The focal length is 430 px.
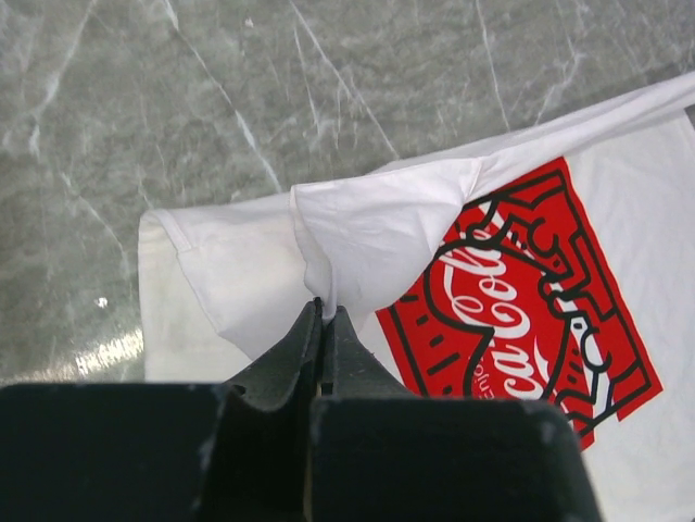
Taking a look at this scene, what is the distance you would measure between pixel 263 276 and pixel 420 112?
21.6 cm

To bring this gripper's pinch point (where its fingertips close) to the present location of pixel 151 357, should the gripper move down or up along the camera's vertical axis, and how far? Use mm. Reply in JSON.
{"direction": "down", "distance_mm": 46}

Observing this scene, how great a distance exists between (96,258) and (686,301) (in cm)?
56.8

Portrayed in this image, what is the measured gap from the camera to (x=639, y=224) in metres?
0.455

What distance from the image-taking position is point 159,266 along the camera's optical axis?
0.978ft

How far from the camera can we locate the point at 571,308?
40.4 cm

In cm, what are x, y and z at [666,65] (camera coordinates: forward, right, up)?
(52.0, 39.6, 24.5)

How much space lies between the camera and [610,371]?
40.7cm

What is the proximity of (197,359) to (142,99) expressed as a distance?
19.6cm

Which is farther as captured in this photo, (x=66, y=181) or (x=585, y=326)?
(x=585, y=326)

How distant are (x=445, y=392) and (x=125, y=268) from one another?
26.1cm

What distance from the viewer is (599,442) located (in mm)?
387

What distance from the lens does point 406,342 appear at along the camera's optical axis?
1.133 ft

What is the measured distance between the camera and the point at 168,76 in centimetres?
32.4

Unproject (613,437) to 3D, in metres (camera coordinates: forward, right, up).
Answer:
(0.393, 0.250, -0.162)

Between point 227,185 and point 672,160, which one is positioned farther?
point 672,160

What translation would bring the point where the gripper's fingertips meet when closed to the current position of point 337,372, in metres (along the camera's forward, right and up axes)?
(-0.062, 0.004, -0.004)

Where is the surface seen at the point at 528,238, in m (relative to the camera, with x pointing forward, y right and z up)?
(0.402, 0.173, 0.024)

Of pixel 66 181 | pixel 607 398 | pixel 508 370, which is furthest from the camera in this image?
pixel 607 398

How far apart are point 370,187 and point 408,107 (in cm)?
14.3

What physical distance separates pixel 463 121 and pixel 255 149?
0.202 metres

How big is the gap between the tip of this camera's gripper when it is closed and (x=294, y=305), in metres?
0.148

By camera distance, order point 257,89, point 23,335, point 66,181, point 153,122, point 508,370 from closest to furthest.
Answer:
point 23,335 → point 66,181 → point 153,122 → point 257,89 → point 508,370

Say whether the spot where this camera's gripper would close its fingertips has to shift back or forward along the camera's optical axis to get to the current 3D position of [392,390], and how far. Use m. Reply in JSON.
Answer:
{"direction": "back", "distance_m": 0.068}

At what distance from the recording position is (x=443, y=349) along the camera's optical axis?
0.354 metres

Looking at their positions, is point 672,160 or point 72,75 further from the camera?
point 672,160

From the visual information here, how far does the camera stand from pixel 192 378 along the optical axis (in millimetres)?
292
